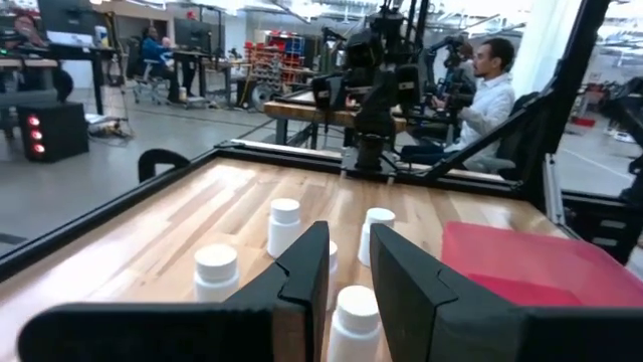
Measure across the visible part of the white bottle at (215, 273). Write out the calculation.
Actual size ≈ 3.7 cm
Edges: (195, 273), (238, 273)
Size in the image = 238 - 195 = 43 px
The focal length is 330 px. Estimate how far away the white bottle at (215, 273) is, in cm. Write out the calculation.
Distance from the camera = focal length · actual size / size in the image = 330 · 3.7 / 43 = 28.4 cm
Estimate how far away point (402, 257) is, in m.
0.08
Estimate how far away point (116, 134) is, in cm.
371.0
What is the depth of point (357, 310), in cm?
24.5
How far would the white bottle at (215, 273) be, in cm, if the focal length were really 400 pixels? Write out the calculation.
Distance from the camera = focal length · actual size / size in the image = 400 · 3.7 / 43 = 34.4 cm
